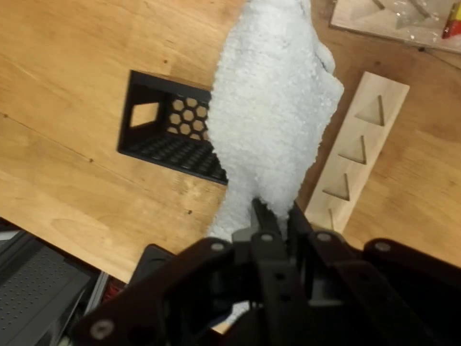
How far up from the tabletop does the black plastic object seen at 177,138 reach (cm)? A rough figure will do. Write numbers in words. thirteen centimetres
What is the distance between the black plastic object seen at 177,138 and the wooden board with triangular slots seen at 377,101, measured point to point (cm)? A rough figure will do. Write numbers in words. twenty-four centimetres
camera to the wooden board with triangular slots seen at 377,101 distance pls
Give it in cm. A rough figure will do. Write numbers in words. forty-one centimetres
